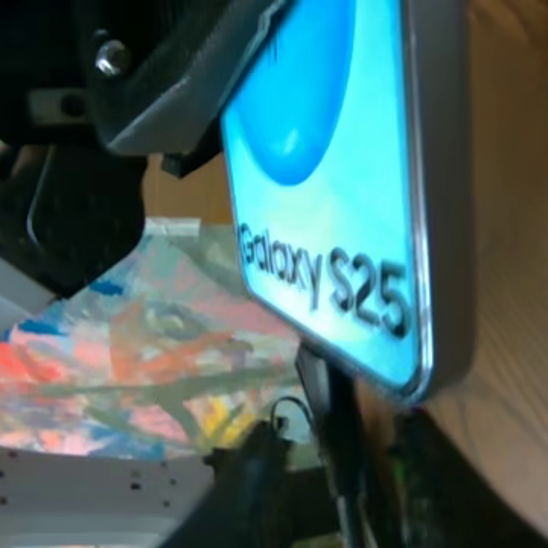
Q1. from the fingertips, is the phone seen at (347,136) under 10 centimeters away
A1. yep

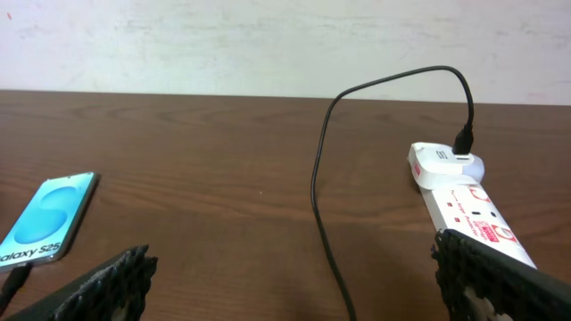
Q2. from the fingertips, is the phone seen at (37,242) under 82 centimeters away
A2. yep

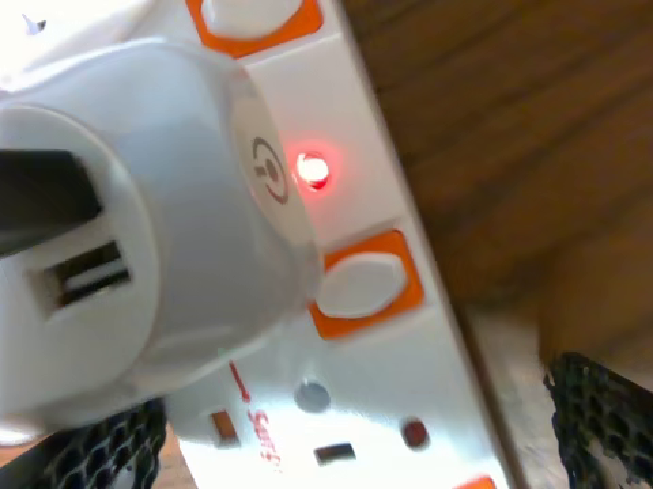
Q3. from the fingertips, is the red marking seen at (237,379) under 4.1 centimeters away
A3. yep

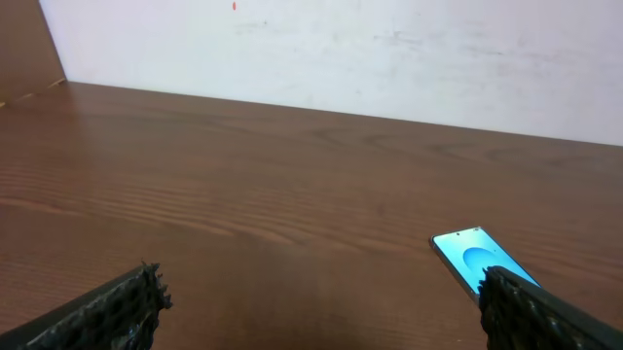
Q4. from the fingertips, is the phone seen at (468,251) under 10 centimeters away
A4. nope

